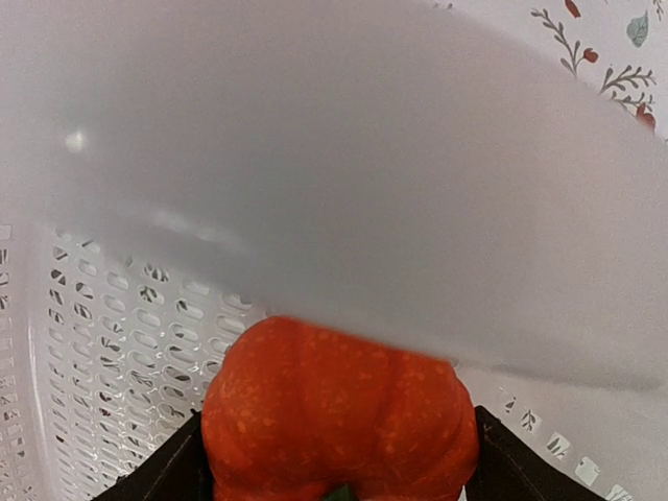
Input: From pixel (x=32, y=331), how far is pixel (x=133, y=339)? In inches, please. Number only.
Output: 2.5
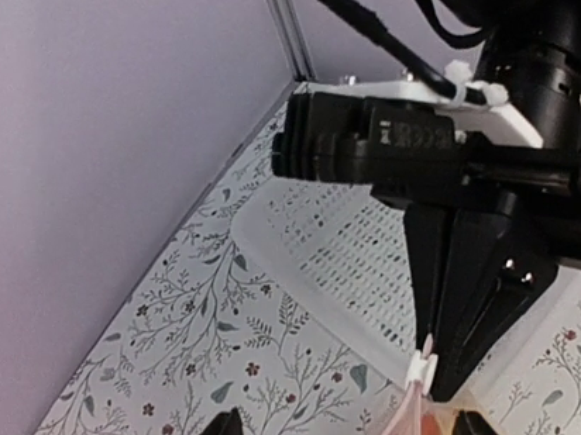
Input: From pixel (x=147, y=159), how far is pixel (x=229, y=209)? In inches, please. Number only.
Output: 5.5
